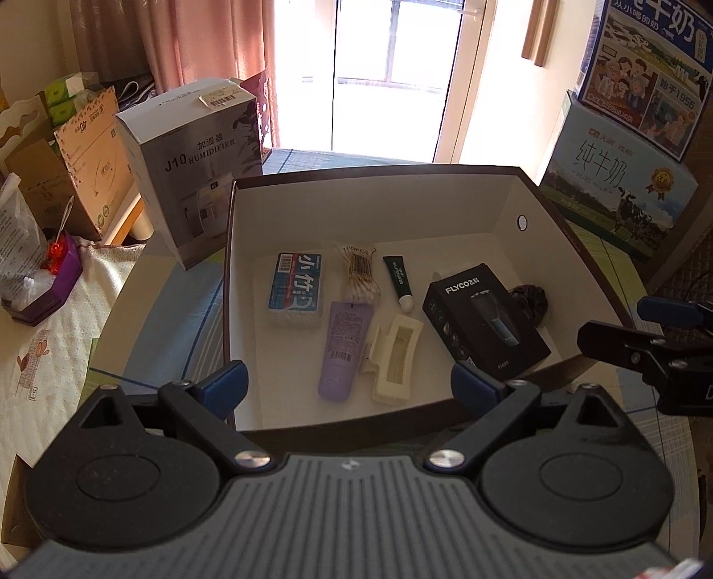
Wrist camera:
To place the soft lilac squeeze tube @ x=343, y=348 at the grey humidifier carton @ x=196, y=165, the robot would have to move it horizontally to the left in the image.
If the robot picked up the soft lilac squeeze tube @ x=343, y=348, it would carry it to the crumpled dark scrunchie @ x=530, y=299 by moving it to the right in the frame.
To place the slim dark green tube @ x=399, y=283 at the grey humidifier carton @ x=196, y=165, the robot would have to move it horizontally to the left in the image.
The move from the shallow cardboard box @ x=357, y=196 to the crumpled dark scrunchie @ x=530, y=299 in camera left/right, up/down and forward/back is 20.0 cm to the right, 11.3 cm down and 1.4 cm back.
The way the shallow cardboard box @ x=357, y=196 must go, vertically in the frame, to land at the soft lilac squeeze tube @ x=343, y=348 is down.
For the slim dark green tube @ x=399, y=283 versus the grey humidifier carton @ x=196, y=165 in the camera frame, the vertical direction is down.
